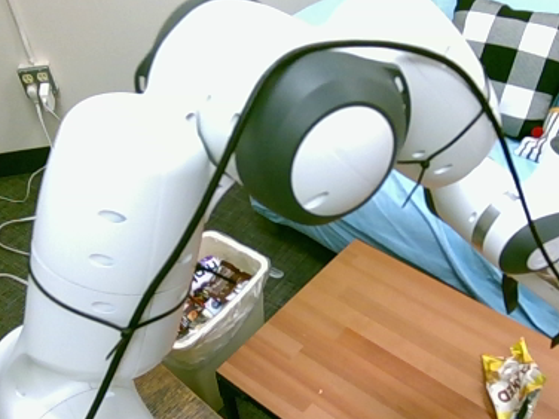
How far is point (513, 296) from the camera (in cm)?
89.4
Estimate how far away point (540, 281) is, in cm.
80.8
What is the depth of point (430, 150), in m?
0.471
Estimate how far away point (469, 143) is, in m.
0.477
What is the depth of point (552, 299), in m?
0.804
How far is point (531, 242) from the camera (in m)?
0.636
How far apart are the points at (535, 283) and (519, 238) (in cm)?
21.0
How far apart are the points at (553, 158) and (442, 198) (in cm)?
13.0
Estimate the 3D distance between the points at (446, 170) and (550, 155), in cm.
22.1
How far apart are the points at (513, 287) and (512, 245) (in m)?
0.262
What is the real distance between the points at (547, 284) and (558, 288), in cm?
1.7
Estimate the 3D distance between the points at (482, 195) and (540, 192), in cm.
6.2
